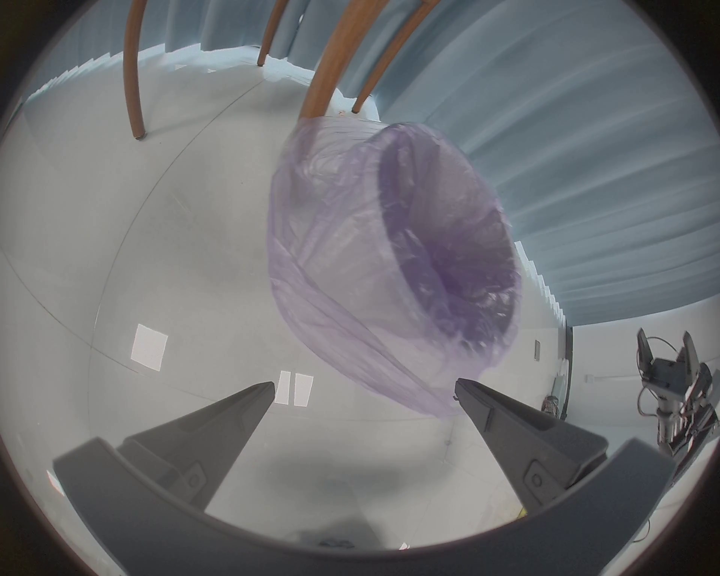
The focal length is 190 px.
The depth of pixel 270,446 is 24.6 cm.
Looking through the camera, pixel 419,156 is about 15.9 cm away.
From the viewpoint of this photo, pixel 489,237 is 22.3 cm away.
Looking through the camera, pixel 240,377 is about 25.1 cm away.
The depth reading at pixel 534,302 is 87.2 cm.
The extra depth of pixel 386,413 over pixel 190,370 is 13.7 cm.
